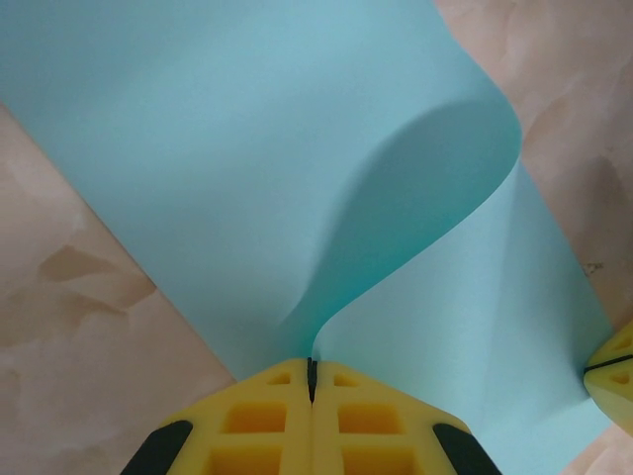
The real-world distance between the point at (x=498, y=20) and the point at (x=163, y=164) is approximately 10cm.
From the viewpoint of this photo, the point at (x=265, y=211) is 10cm away.
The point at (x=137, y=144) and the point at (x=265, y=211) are 3cm apart.
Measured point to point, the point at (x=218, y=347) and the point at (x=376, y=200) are 5cm apart.
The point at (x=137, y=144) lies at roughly 9cm from the camera.
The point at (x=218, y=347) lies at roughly 10cm from the camera.
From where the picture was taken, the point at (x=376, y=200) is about 10cm away.
